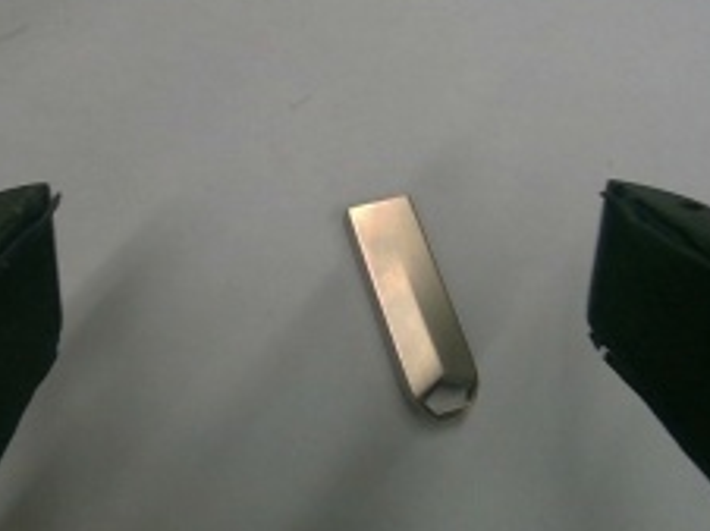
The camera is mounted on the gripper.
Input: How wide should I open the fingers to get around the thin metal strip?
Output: 1.2 cm
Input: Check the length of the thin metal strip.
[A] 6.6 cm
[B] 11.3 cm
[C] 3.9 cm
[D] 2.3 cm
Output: C
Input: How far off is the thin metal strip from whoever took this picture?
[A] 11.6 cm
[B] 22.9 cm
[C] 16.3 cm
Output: A
